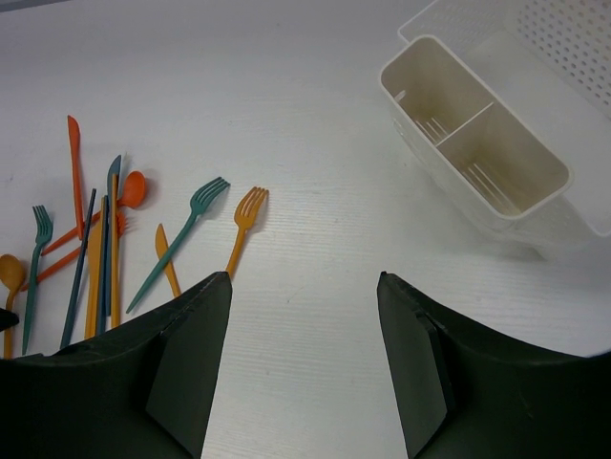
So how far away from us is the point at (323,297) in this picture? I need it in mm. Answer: 353 mm
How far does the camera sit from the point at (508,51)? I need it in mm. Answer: 351 mm
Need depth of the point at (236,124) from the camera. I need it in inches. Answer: 17 in
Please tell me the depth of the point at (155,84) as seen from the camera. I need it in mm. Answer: 474 mm
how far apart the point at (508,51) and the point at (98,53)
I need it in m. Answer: 0.51 m
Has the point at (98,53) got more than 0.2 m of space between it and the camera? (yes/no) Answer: Yes
